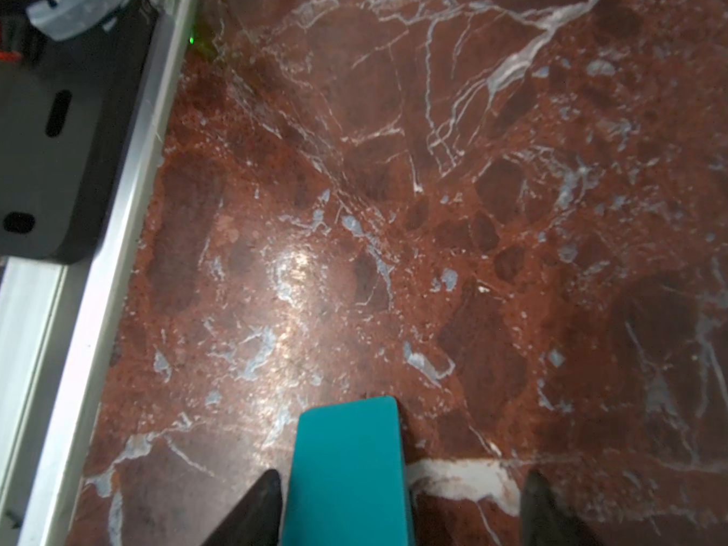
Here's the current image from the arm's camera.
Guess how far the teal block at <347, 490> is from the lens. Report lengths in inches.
3.5 in

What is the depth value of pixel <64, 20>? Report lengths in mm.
128 mm

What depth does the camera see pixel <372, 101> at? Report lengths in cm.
12.5 cm

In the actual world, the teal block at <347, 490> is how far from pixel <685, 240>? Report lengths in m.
0.117 m

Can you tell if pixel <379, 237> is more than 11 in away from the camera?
no

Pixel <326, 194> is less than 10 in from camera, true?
yes

